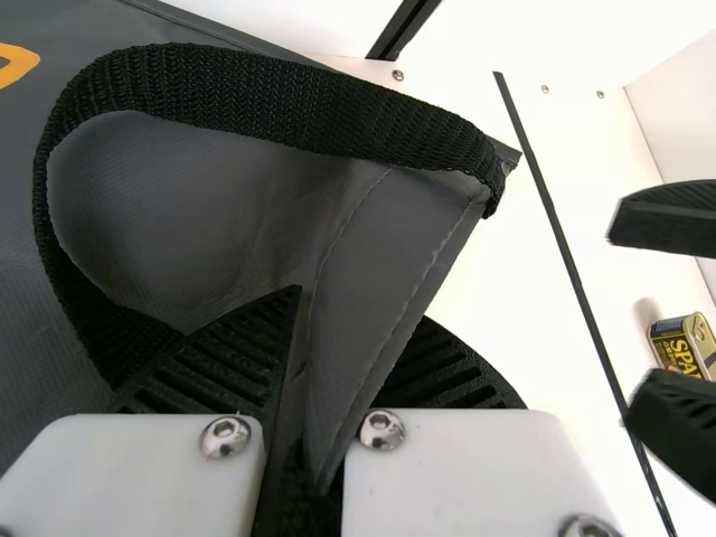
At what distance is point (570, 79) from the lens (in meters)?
0.640

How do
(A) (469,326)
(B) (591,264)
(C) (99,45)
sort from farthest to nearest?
1. (B) (591,264)
2. (A) (469,326)
3. (C) (99,45)

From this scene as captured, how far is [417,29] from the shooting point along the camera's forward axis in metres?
0.441

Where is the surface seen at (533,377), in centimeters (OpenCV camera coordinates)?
(17.7, 11.7, 43.9)

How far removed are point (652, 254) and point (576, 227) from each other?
0.514 ft

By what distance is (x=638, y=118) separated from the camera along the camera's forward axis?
0.705 m

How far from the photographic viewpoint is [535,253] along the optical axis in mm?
495

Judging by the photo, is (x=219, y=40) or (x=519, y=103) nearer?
(x=219, y=40)

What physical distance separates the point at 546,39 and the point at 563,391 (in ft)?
1.355

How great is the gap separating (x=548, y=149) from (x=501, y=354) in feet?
0.966

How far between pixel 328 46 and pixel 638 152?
0.528 m

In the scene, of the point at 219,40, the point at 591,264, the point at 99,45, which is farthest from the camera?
the point at 591,264

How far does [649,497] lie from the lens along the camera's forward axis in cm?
46.5

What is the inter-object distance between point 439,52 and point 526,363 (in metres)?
0.353

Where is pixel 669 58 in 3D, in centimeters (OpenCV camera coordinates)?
(47.5, -31.0, 65.9)

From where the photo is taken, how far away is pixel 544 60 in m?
0.574

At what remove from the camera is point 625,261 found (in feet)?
1.883

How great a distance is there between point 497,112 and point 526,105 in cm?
6.3

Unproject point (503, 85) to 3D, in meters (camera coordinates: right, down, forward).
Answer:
(0.189, -0.228, 0.561)

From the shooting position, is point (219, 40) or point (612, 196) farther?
point (612, 196)

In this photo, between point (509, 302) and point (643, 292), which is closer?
point (509, 302)

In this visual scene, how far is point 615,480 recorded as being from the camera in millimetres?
450

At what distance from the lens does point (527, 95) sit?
1.901ft
